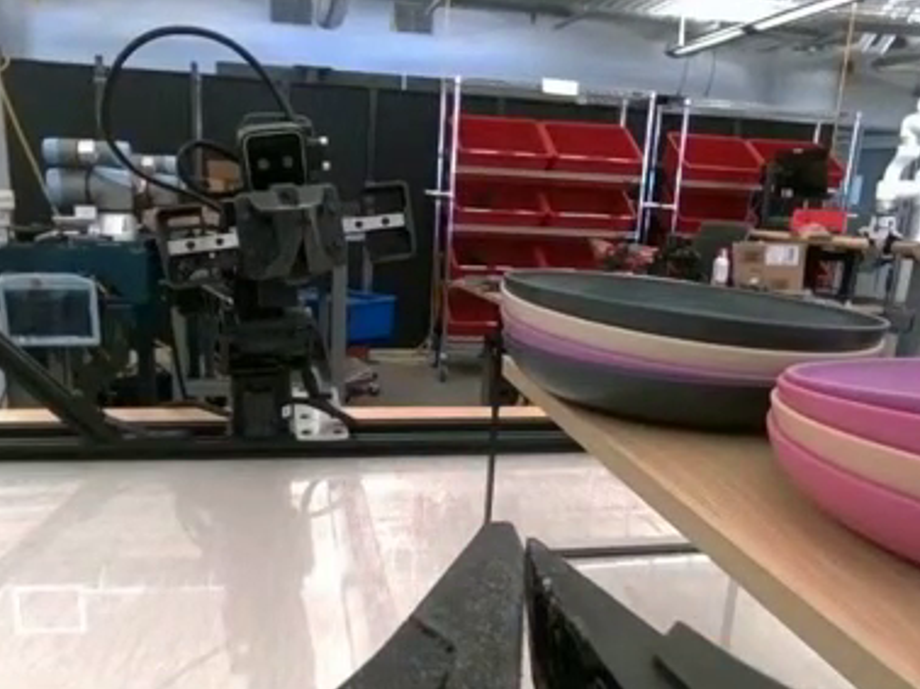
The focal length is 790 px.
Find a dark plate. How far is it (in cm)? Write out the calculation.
Position in the image: (680, 315)
Edges: (504, 285), (882, 338)
Size in pixels = √((882 - 504)² + (338 - 285)²) = 382 px
Actual size ≈ 17.3 cm
Depth = focal length × actual size / size in pixels = 790 × 17.3 / 382 = 35.8 cm
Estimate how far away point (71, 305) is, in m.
2.447
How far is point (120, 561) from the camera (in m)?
0.515
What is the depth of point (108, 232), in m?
2.544
